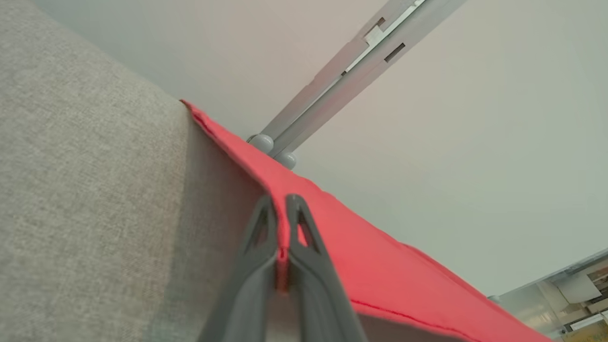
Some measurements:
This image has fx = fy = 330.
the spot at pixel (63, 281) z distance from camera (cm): 10.3
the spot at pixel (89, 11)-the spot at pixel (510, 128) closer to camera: spot at pixel (89, 11)
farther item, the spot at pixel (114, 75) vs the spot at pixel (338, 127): spot at pixel (338, 127)
